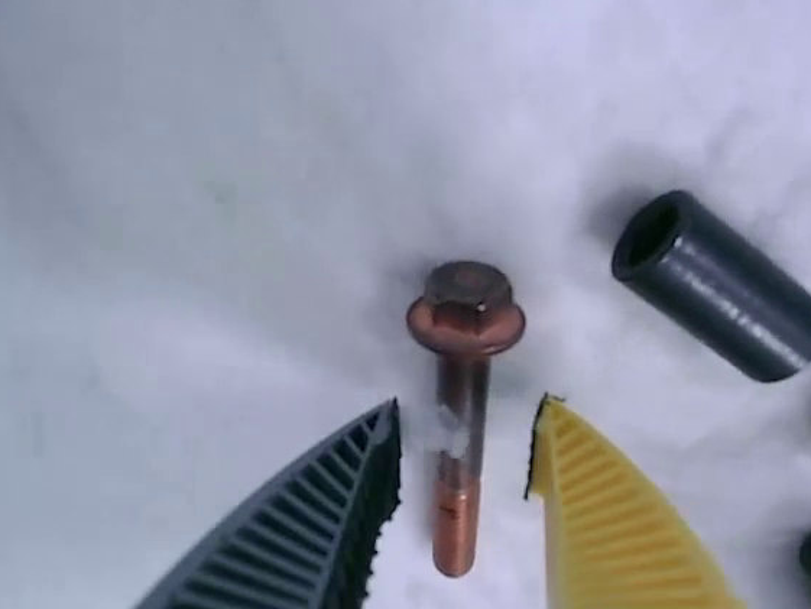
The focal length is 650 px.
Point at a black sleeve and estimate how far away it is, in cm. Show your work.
Location: (722, 287)
Edge pixels: (631, 218), (808, 362)
Apparent span = sqrt((808 - 631)^2 + (362 - 218)^2) = 228 px
Actual span ≈ 3.6 cm
Distance from the camera = focal length * actual span / apparent span = 650 * 3.6 / 228 = 10.3 cm
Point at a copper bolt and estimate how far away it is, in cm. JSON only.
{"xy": [463, 407], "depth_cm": 11.9}
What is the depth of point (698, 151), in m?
0.10
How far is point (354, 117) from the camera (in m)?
0.10
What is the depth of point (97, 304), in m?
0.12
